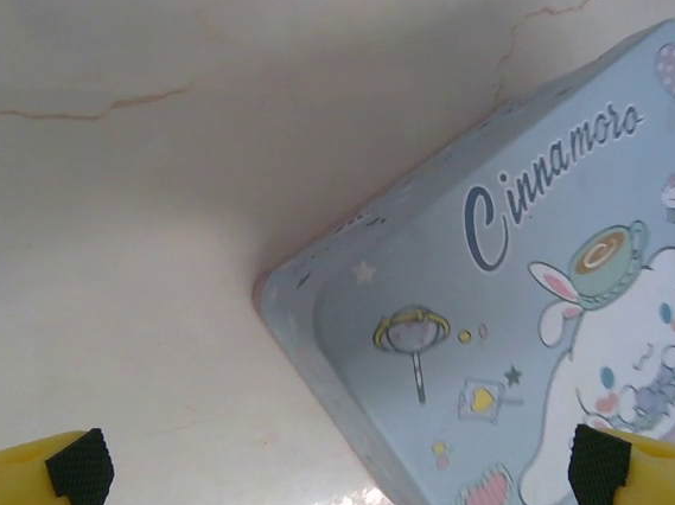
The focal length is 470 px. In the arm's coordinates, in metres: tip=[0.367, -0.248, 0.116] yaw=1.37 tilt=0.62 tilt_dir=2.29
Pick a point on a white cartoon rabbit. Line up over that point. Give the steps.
White cartoon rabbit: pixel (632, 369)
Spot straight below the gripper: (243, 371)
Offset right in the picture ≈ 0.117 m
Offset up in the picture ≈ 0.003 m
Picture right, in the arm's axes = (cos(yaw), sin(yaw)) = (cos(1.37), sin(1.37)) = (0.199, 0.980)
Picture up, in the arm's axes = (-sin(yaw), cos(yaw)) = (-0.980, 0.199)
Move = offset right * picture right + offset up * picture up = 0.117 * (0.199, 0.980) + 0.003 * (-0.980, 0.199) = (0.020, 0.115) m
New position = tip + move = (0.367, -0.248) + (0.020, 0.115) = (0.387, -0.133) m
Length of the move = sqrt(0.020^2 + 0.115^2) = 0.117 m
Lined up already (within 0.02 m)? 0.117 >= 0.02, so no
